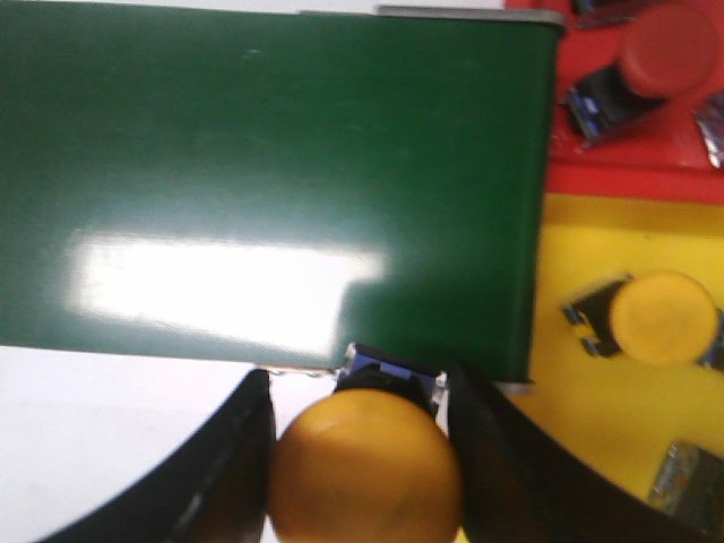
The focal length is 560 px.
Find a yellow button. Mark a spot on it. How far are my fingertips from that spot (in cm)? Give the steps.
Where the fingertips would meet: pixel (372, 411), depth ≈ 11.7 cm
Yellow button: pixel (664, 316), depth ≈ 20.9 cm
Ahead = object depth - fingertip depth = 20.9 - 11.7 = 9.2 cm
Right of the fingertips ≈ 11.1 cm
Down from the fingertips ≈ -1.0 cm
Straight-line distance = √(ahead² + right² + down²) = √(9.2² + 11.1² + (-1.0)²) = 14.5 cm
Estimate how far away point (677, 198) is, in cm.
25.5
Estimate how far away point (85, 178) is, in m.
0.236
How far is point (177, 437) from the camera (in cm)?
29.6
